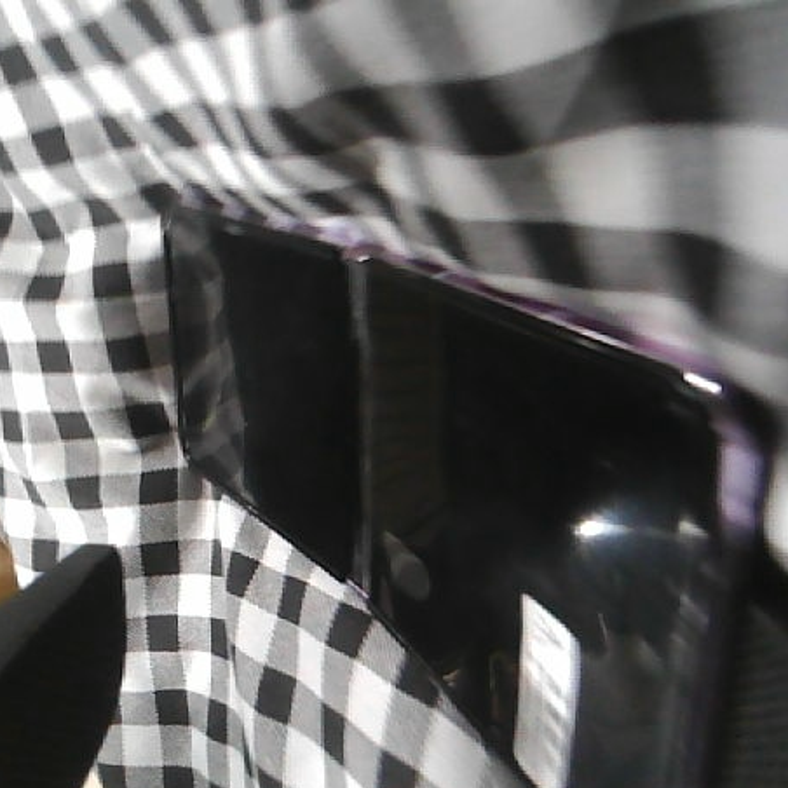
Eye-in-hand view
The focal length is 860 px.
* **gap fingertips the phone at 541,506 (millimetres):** 24
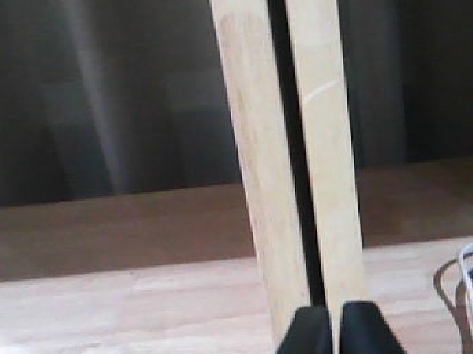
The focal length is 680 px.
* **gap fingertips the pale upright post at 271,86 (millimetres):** 136
